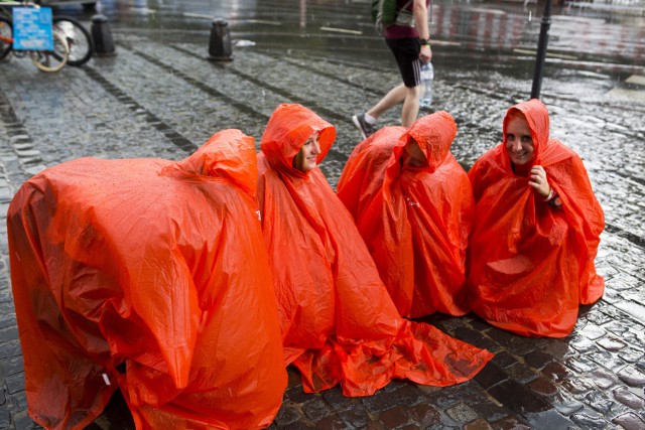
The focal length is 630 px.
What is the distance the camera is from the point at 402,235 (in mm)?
3611

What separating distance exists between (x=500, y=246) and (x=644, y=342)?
3.15 feet

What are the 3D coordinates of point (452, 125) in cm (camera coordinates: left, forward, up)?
(-74, 357, 51)

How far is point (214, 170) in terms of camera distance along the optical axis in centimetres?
265

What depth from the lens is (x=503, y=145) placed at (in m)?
3.71

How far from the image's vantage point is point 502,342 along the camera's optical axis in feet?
11.7

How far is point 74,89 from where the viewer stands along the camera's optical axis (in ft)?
28.5

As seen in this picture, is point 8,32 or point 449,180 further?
point 8,32

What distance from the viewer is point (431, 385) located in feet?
10.4

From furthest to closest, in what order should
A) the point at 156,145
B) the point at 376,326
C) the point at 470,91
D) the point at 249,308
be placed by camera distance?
1. the point at 470,91
2. the point at 156,145
3. the point at 376,326
4. the point at 249,308

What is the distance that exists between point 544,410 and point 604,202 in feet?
10.00

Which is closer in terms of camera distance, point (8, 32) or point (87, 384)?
point (87, 384)

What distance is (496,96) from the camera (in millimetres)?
9000

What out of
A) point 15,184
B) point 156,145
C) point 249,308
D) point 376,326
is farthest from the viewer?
point 156,145

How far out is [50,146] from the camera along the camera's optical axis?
644cm

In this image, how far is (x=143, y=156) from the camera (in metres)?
6.20

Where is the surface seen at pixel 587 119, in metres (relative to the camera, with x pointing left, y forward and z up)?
(-3.37, 8.02, 1.22)

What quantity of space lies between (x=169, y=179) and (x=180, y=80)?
7.17 m

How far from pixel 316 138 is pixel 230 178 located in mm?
697

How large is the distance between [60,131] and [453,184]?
16.2 ft

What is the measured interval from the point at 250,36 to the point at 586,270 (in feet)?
34.7

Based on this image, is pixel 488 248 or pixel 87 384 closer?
pixel 87 384

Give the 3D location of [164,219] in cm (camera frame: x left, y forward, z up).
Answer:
(62, 246, -2)
